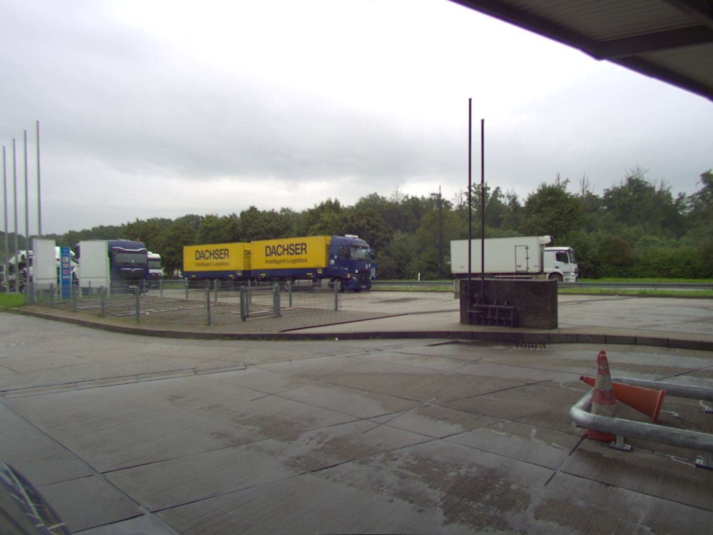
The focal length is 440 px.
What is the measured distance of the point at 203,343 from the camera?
9819mm

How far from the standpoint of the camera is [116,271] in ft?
96.8

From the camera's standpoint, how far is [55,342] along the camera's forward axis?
10.4 meters

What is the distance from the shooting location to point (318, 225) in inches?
2105

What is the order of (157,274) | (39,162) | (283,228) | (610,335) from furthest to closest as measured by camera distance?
(283,228), (157,274), (39,162), (610,335)

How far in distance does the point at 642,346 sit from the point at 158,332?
1042cm

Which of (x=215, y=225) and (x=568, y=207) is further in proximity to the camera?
(x=215, y=225)

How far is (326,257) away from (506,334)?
2335 centimetres

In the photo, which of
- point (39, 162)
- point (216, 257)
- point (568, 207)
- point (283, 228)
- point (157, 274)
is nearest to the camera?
point (39, 162)

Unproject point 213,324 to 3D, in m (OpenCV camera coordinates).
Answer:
(-3.65, 1.41, 11.53)

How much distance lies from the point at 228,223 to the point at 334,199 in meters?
17.6

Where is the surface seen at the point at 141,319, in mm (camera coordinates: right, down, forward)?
(-6177, 1447, 13037)

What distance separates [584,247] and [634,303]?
76.7 feet

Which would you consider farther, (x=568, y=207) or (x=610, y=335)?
(x=568, y=207)

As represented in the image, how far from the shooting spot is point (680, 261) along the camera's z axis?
3689 cm

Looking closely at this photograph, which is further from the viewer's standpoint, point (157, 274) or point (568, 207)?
point (157, 274)

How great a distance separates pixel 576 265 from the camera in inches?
1344

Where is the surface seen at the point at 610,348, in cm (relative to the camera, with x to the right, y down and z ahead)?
(454, 141, 780)

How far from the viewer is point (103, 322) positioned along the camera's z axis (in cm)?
1306

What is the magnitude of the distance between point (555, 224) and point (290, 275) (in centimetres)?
2540

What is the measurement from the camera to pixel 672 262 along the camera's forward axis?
123 ft

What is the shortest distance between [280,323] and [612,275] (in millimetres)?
37586

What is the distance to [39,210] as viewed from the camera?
25843mm
